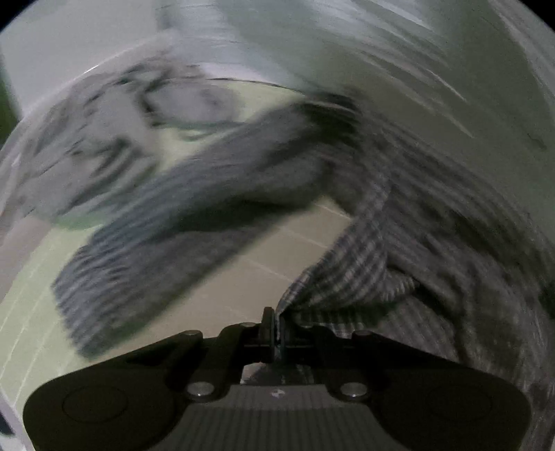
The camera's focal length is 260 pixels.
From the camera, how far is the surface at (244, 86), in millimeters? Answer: 415 mm
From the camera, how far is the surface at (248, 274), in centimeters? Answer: 21.5 cm
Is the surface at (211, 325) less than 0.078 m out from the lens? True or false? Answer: false
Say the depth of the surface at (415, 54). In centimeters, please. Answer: 24.9 cm
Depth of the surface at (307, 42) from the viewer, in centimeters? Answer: 32.8 cm
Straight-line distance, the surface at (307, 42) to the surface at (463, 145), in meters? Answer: 0.313 m
